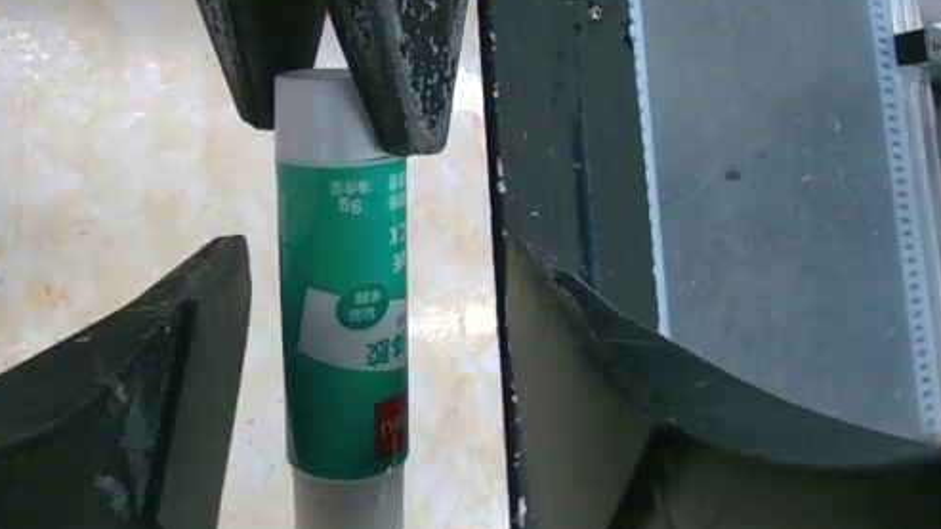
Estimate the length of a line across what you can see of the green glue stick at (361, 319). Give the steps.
Physical size ~ 1.8 cm
Endpoints: (281, 321), (405, 318)
Size in the image = sqrt((405 - 281)**2 + (321 - 318)**2) = 124 px
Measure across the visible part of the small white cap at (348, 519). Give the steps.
Physical size ~ 1.6 cm
Endpoints: (297, 520), (402, 518)
Size in the image = sqrt((402 - 297)**2 + (520 - 518)**2) = 105 px
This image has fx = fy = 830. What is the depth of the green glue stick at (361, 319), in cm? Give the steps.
Distance = focal length * physical size / size in the image = 830 * 1.8 / 124 = 12.0 cm
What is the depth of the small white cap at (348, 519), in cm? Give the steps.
Distance = focal length * physical size / size in the image = 830 * 1.6 / 105 = 12.6 cm
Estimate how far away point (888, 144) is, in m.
0.69
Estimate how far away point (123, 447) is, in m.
0.07
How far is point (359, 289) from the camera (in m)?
0.12
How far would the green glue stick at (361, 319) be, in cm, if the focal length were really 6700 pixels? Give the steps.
Distance = focal length * physical size / size in the image = 6700 * 1.8 / 124 = 97.3 cm
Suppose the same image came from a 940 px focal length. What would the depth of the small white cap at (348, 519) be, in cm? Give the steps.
Distance = focal length * physical size / size in the image = 940 * 1.6 / 105 = 14.3 cm
